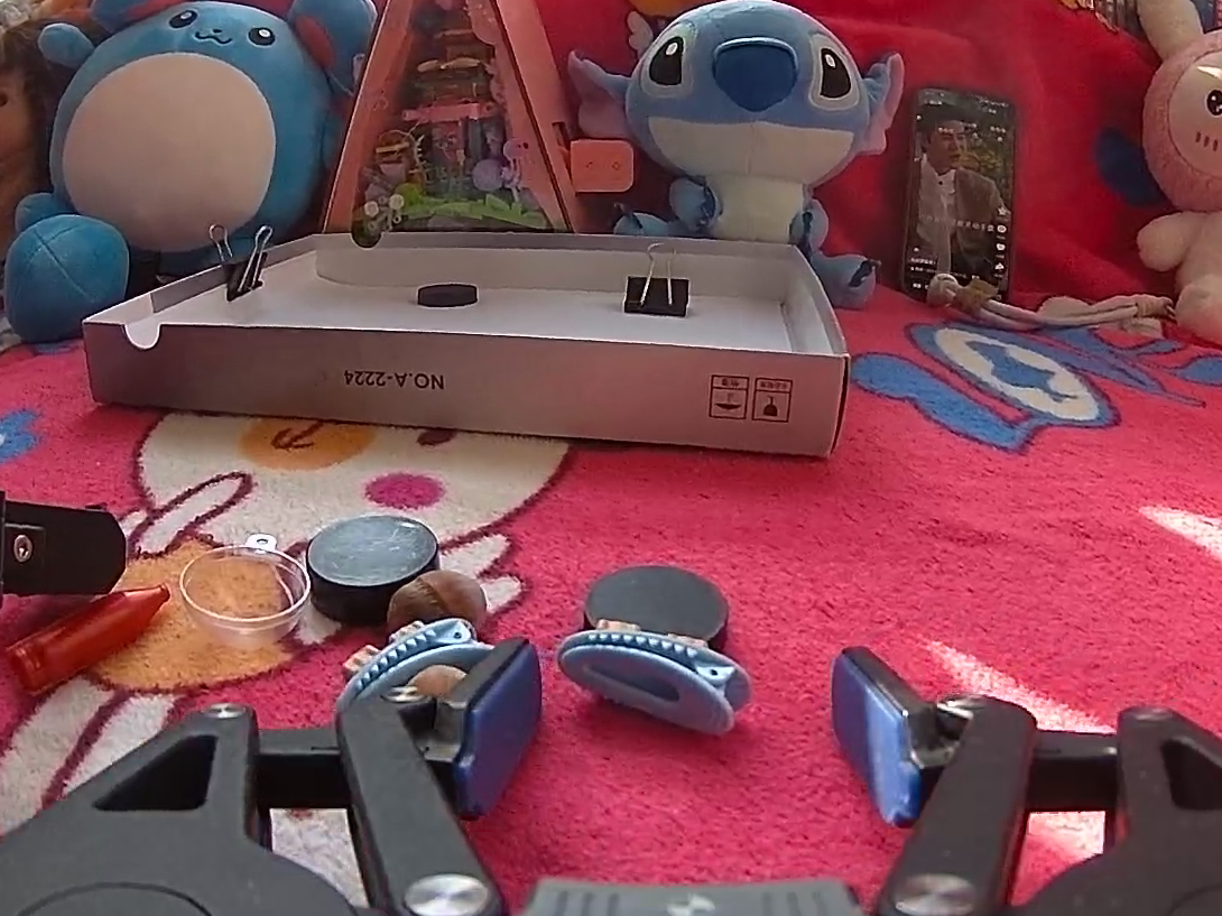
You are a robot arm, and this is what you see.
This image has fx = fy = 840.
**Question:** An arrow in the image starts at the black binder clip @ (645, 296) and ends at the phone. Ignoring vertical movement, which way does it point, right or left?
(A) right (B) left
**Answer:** (A)

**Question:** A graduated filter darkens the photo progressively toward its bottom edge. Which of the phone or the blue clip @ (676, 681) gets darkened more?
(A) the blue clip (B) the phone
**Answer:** (A)

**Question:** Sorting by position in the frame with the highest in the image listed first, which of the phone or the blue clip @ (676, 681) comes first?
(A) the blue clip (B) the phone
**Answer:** (B)

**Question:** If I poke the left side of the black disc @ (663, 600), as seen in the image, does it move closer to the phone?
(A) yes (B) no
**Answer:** (A)

